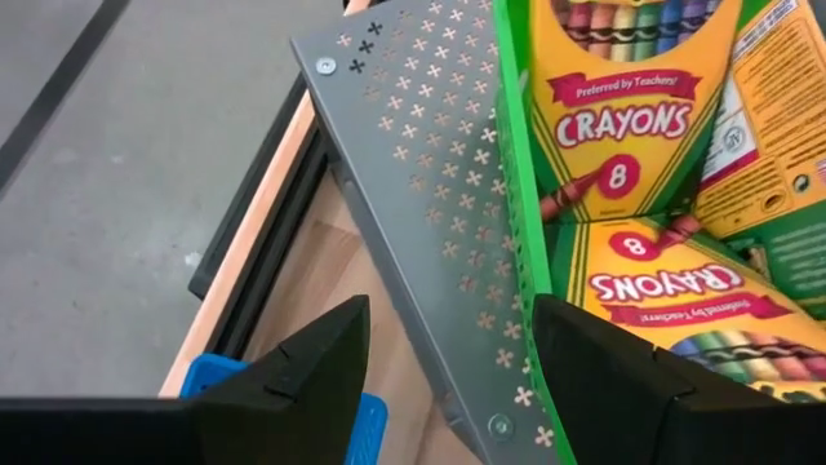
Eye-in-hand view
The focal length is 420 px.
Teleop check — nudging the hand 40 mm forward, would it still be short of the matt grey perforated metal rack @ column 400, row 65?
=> yes
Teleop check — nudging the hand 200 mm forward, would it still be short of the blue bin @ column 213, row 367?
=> no
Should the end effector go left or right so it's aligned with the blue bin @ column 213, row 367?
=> left
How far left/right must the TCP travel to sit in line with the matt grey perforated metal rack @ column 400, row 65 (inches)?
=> left 0.7 in
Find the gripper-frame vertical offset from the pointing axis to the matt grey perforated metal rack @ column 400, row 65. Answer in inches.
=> up 2.5 in
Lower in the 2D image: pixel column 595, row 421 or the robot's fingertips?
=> pixel column 595, row 421
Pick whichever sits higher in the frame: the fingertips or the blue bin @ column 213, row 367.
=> the fingertips
